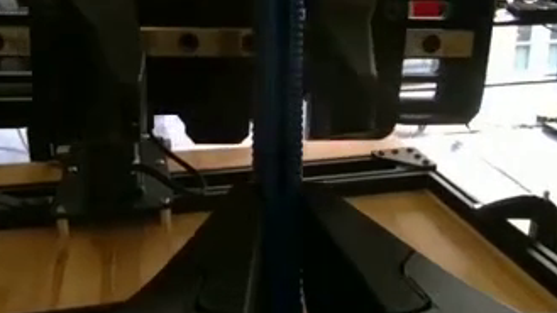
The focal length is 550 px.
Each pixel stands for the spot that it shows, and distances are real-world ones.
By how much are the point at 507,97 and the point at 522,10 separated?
1420mm

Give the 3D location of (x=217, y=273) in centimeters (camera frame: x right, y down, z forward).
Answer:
(-0.8, 1.4, 6.9)

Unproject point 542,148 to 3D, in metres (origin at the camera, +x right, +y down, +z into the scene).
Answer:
(1.474, -0.055, 3.196)

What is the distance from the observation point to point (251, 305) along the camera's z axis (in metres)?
0.07

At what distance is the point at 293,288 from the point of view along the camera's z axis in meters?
0.10

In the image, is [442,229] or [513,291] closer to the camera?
[513,291]

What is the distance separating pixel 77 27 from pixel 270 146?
8.0 cm

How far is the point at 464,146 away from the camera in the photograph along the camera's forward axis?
127.03 inches

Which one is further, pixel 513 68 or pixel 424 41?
pixel 513 68

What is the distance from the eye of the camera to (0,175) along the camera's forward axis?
661 millimetres

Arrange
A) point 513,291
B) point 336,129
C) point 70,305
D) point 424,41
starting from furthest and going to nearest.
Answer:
1. point 513,291
2. point 70,305
3. point 424,41
4. point 336,129

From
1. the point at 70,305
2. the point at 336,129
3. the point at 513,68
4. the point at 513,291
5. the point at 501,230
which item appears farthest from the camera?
the point at 513,68

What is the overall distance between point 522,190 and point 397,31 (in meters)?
2.75

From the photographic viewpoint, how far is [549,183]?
277.0 cm

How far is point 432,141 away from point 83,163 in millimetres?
2922

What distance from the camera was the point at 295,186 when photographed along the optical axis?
0.332ft

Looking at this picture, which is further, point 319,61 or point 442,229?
point 442,229

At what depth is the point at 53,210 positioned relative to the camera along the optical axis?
556mm

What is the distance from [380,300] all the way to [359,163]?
2.117 feet

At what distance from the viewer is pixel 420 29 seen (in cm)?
18.4

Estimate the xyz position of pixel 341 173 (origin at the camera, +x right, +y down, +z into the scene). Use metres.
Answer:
(0.077, 0.020, 0.698)

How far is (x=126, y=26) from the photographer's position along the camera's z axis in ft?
0.43

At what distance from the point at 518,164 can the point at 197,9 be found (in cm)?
306.4
